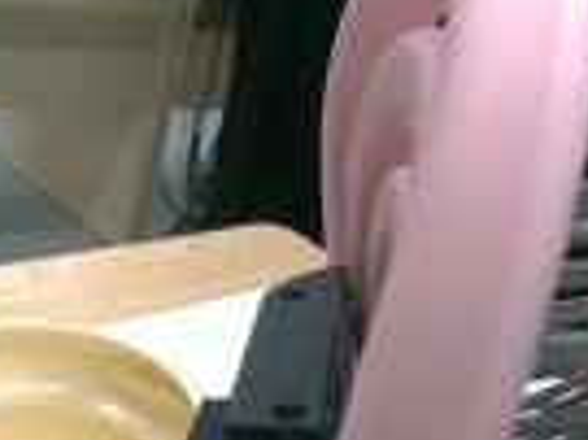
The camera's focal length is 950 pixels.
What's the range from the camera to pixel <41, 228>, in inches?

Somewhere near 80.2 in.

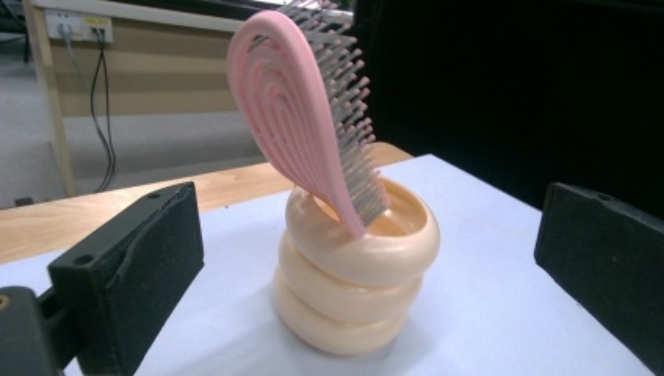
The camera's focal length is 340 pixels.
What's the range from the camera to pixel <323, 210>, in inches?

Somewhere near 7.9 in.

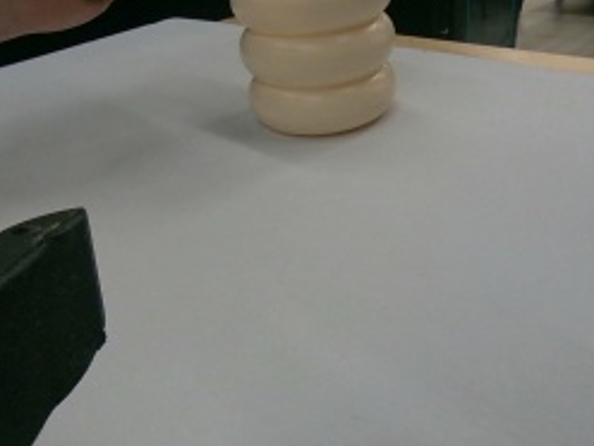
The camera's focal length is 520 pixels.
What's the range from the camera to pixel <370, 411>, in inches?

Somewhere near 6.5 in.

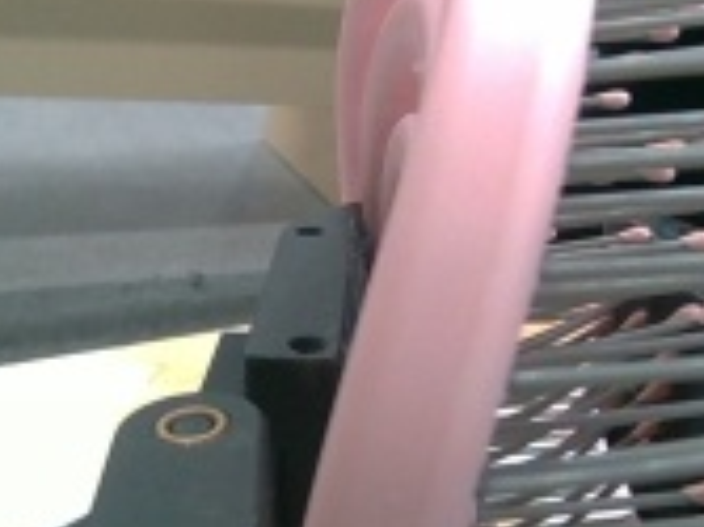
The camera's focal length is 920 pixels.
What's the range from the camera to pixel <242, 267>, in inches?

Somewhere near 69.3 in.

